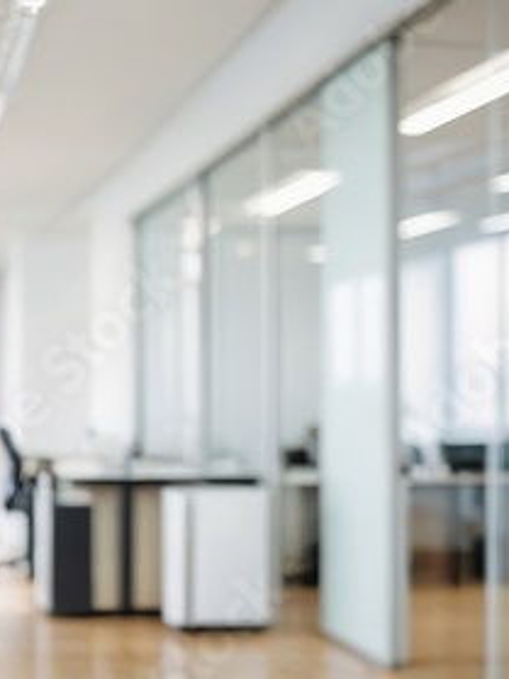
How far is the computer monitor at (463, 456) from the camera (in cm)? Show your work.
Edges: (443, 456), (485, 456)
Physical size ≈ 28.7 cm
Size in pixels = 485 − 443 = 42 px
Focal length ≈ 1240 px
Depth = focal length × physical size ÷ size in pixels = 1240 × 28.7 ÷ 42 = 847.3 cm
